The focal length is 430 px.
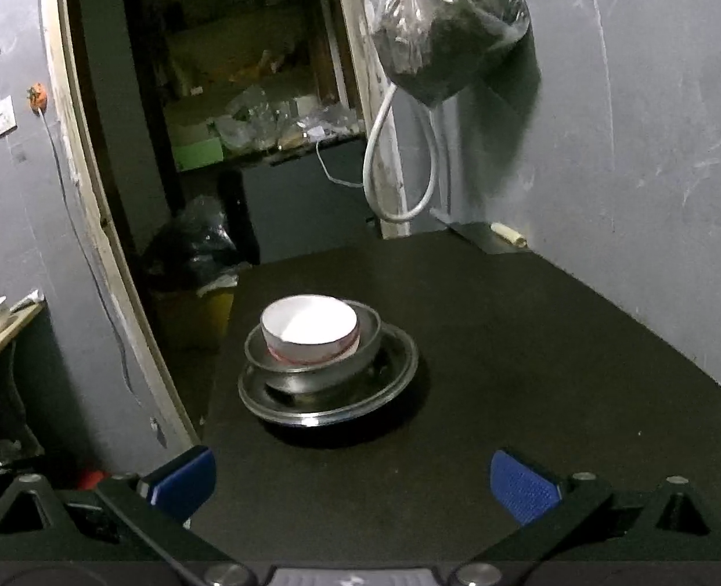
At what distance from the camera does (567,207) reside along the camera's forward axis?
556mm

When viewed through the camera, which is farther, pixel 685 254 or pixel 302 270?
pixel 302 270

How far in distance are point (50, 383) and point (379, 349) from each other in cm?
114.6

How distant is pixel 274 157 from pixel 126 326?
849 mm

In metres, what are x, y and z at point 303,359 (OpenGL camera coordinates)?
(-0.049, -0.058, -0.371)

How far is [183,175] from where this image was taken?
6.823ft

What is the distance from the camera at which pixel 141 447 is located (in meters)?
1.184

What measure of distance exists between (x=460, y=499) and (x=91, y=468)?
1391mm

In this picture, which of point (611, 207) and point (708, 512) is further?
point (611, 207)

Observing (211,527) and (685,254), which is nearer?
(211,527)

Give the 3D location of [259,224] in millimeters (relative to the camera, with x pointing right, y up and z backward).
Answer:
(-335, 233, -1407)

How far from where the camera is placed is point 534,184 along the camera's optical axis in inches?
24.81

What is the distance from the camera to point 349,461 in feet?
1.058

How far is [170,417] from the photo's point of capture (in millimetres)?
1173

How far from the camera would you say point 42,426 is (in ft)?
3.440

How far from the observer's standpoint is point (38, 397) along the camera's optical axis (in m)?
1.031

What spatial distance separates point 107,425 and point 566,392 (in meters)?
1.282

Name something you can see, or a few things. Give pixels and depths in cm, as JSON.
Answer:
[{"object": "steel plate", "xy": [331, 408], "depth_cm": 35.1}, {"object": "steel bowl", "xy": [316, 376], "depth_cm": 36.2}, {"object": "black table", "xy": [551, 349], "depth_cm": 41.8}]
